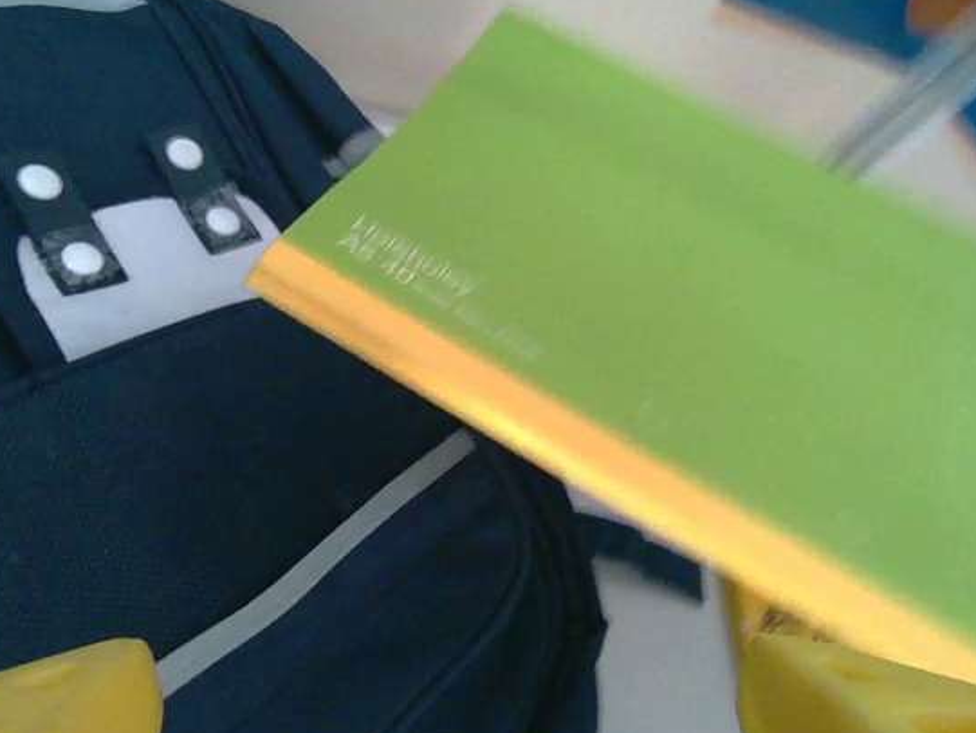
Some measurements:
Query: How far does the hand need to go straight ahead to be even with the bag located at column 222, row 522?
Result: ~114mm.
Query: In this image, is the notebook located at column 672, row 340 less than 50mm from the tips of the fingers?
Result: No.
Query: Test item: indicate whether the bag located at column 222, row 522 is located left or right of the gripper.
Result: Left.
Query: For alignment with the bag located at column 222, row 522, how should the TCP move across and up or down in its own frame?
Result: 69mm left and 55mm down.
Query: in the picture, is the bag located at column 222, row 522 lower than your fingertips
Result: No.
